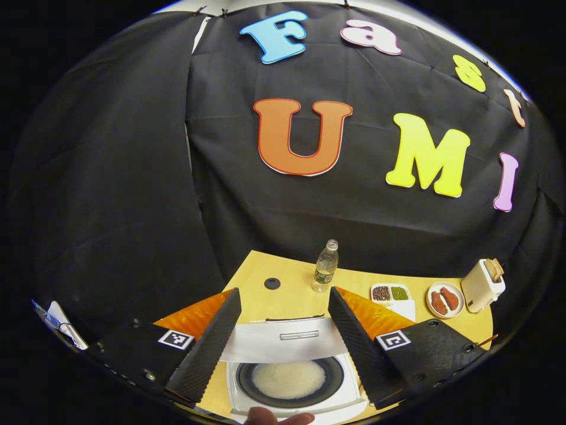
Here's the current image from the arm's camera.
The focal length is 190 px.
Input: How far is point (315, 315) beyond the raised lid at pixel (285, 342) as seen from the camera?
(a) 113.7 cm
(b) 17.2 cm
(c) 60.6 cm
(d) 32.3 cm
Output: d
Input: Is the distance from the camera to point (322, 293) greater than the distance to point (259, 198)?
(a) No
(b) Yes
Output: a
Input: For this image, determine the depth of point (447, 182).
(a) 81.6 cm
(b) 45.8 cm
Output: b
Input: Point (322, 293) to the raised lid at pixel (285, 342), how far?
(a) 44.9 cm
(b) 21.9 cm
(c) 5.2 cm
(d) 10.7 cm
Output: a
